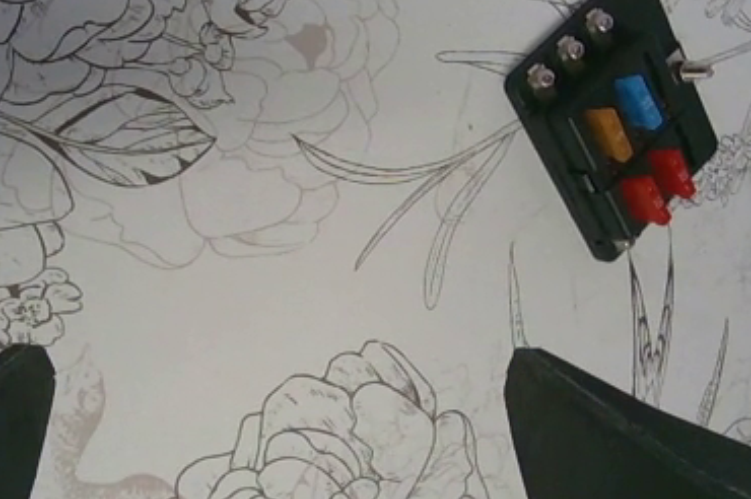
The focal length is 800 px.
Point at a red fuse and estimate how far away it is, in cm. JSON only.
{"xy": [668, 163], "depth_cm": 26.7}
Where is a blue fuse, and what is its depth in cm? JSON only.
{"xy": [636, 100], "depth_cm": 25.6}
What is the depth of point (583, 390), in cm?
11.6
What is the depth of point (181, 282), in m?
0.232
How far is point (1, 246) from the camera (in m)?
0.209
